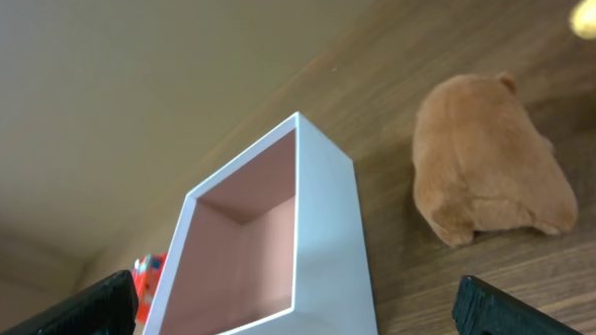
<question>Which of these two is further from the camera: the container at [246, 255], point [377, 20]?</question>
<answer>point [377, 20]</answer>
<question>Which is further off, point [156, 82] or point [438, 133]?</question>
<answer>point [156, 82]</answer>
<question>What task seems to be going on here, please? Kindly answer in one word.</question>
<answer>Tidying</answer>
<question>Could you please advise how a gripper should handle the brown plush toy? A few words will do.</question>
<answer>Grasp its soft body gently</answer>
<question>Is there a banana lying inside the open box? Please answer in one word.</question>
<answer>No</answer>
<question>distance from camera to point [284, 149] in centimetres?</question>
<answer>34.6</answer>
